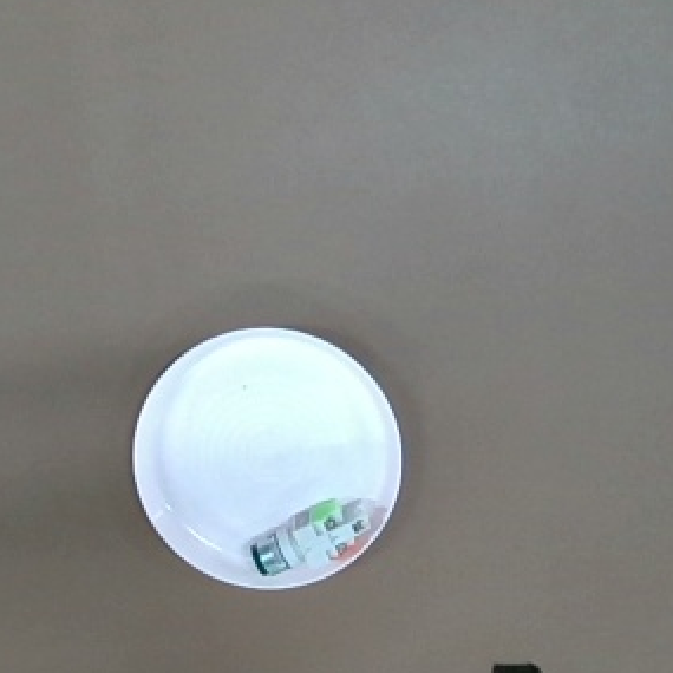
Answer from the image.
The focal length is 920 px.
**Question:** How far is the plate @ x=265, y=428 from where the picture was taken? Reply in plain English.
**Answer:** Roughly 0.637 meters.

**Question:** I'm wondering whether the plate @ x=265, y=428 is less wide than 0.1 meters.
**Answer:** no

